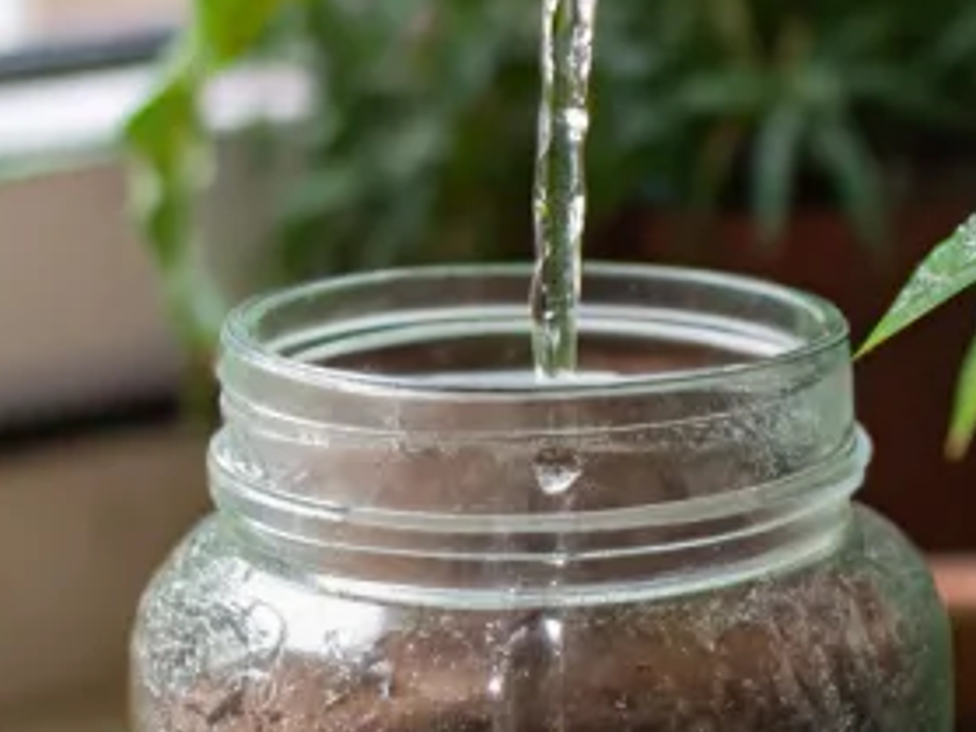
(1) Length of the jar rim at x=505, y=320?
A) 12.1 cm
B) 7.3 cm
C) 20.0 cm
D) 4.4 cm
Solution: B
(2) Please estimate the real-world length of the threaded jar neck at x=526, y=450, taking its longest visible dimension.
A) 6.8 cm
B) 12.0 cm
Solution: A
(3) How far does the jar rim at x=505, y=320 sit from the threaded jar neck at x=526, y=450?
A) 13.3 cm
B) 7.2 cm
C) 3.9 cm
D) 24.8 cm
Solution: B
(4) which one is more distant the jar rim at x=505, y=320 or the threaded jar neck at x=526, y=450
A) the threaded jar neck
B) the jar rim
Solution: B
